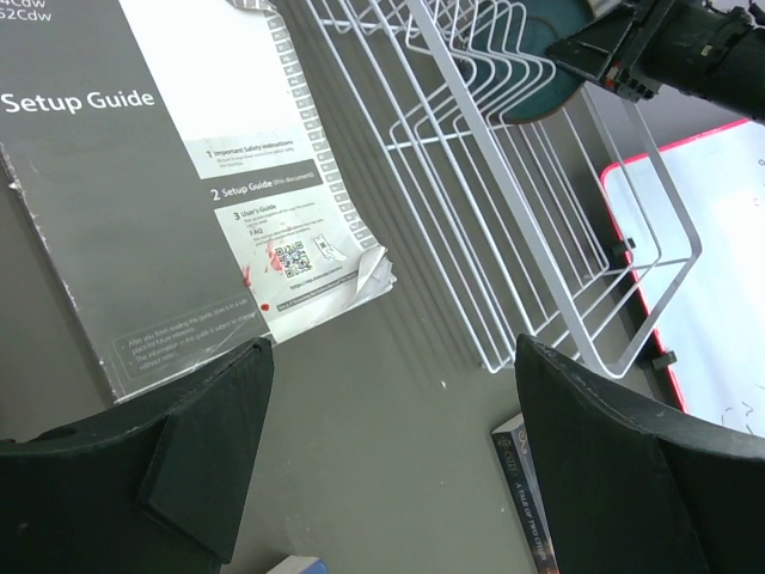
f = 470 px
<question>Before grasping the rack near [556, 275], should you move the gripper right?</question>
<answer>yep</answer>
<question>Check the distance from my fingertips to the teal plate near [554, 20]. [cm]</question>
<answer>Approximately 44.0 centimeters.</answer>
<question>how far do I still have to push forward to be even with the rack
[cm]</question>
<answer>10.8 centimeters along the approach axis.</answer>
